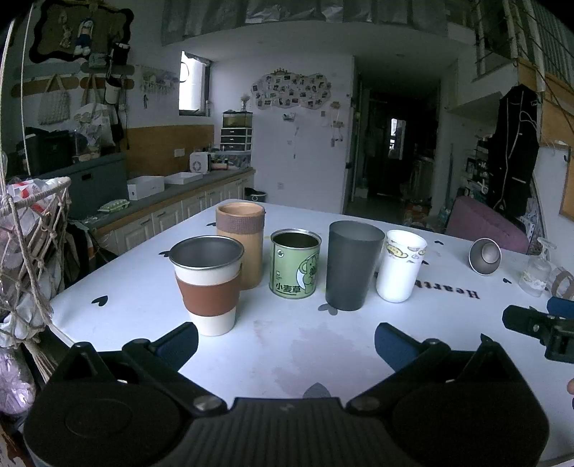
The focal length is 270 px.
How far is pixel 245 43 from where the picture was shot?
2013 mm

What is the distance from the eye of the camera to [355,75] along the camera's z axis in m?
2.396

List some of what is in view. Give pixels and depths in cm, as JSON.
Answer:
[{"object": "tan cylinder", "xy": [251, 254], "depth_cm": 38.4}, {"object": "green tin", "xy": [294, 268], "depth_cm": 37.1}, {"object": "brown sleeve", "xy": [207, 284], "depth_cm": 26.7}]

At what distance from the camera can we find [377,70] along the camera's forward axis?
2580mm

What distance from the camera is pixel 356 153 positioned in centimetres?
342.0

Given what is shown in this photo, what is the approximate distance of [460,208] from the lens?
1296 mm

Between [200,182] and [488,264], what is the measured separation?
217.3 centimetres

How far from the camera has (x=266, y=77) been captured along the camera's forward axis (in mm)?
2569

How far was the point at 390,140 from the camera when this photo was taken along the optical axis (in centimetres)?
384.8

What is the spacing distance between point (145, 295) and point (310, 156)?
2815mm

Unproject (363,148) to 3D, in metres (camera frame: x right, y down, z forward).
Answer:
(1.227, -1.816, 3.905)

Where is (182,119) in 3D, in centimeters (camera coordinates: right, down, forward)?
(-112.5, -153.8, 243.7)

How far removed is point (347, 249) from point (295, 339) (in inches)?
5.03

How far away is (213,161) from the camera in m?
2.804

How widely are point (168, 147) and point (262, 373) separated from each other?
2711mm

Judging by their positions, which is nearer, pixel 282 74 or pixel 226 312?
pixel 226 312

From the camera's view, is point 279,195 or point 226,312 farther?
point 279,195

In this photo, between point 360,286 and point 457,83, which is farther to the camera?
point 457,83
